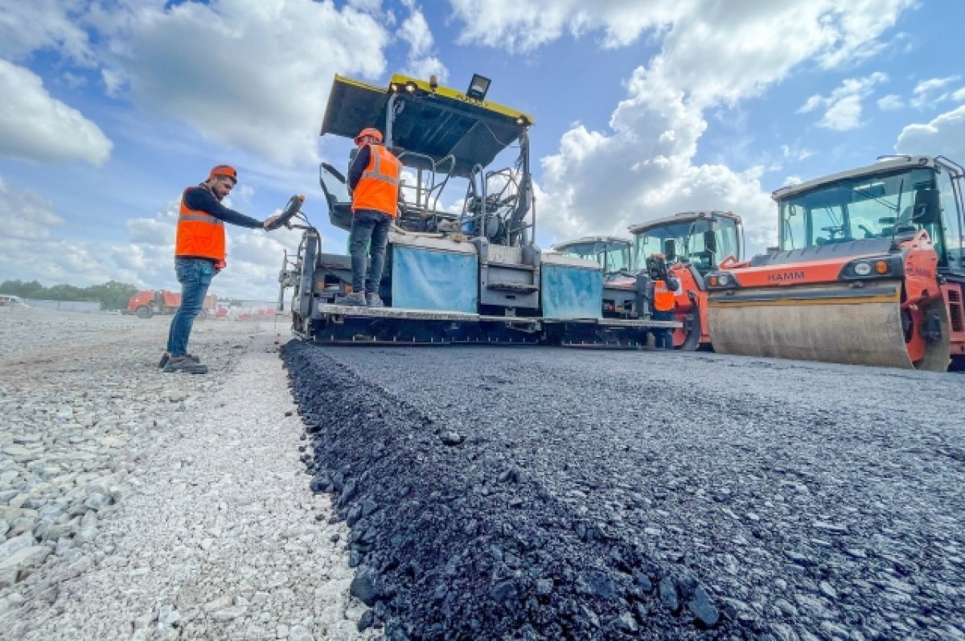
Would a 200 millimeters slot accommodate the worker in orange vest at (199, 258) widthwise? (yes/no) no
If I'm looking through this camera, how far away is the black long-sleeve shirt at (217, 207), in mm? 4155 millimeters
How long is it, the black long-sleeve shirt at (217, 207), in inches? 26.8 inches
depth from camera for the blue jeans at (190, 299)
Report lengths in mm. 4171 millimeters
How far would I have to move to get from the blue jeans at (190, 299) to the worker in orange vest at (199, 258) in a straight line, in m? 0.361 meters
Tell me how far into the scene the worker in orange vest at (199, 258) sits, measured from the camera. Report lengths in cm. 414.5 centimeters
